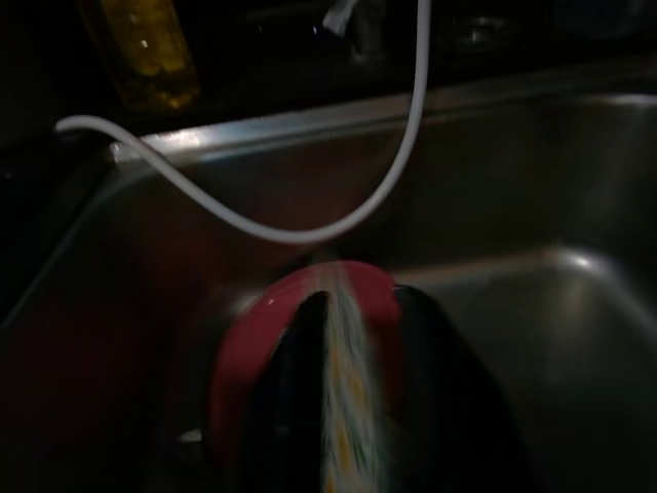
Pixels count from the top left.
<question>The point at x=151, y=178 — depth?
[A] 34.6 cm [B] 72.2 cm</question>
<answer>A</answer>
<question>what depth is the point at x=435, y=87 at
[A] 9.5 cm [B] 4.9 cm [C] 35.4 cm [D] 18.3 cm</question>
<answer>C</answer>
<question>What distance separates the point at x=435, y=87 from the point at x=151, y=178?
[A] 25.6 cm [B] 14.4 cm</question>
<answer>A</answer>
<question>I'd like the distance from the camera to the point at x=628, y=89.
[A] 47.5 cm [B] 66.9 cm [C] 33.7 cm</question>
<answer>C</answer>
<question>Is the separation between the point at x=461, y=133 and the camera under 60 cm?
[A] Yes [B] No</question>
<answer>A</answer>
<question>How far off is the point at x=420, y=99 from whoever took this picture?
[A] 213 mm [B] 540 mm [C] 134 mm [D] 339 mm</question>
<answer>D</answer>
